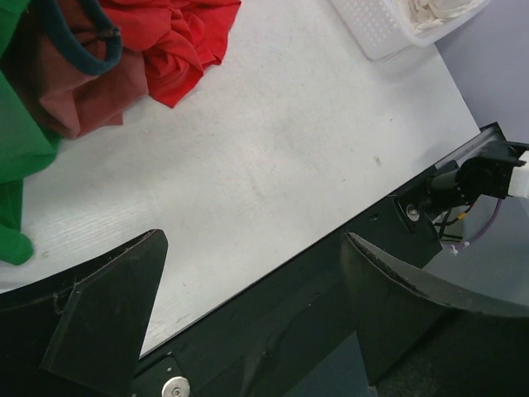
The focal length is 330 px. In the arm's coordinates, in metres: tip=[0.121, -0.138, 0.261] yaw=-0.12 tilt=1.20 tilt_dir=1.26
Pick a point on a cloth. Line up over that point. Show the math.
Cloth: pixel (180, 35)
Going straight down, the gripper lands at: (165, 269)
Error right in the image ≈ -0.019 m, ignoring height (the point only appears right of the landing spot because of the viewpoint)
Error up in the image ≈ 0.256 m
Image right, in the arm's axes = (cos(yaw), sin(yaw)) = (cos(-0.12), sin(-0.12)) = (0.993, -0.120)
Image up, in the arm's axes = (-sin(yaw), cos(yaw)) = (0.120, 0.993)
Move = error right × image right + error up × image up = -0.019 × (0.993, -0.120) + 0.256 × (0.120, 0.993) = (0.012, 0.256) m
New position = tip + move = (0.121, -0.138) + (0.012, 0.256) = (0.133, 0.118) m
Length of the move = √(0.012² + 0.256²) = 0.256 m
Already lined up (within 0.02 m)? 0.256 ≥ 0.02, so no
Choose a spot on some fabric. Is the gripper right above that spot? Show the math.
Fabric: pixel (72, 101)
Going straight down, the gripper lands at: (165, 269)
Error right in the image ≈ -0.109 m
Error up in the image ≈ 0.144 m
Image right, in the arm's axes = (cos(yaw), sin(yaw)) = (cos(-0.12), sin(-0.12)) = (0.993, -0.120)
Image up, in the arm's axes = (-sin(yaw), cos(yaw)) = (0.120, 0.993)
Move = error right × image right + error up × image up = -0.109 × (0.993, -0.120) + 0.144 × (0.120, 0.993) = (-0.091, 0.156) m
New position = tip + move = (0.121, -0.138) + (-0.091, 0.156) = (0.030, 0.018) m
Length of the move = √((-0.091)² + 0.156²) = 0.181 m
Lined up (within 0.02 m)? 0.181 ≥ 0.02, so no
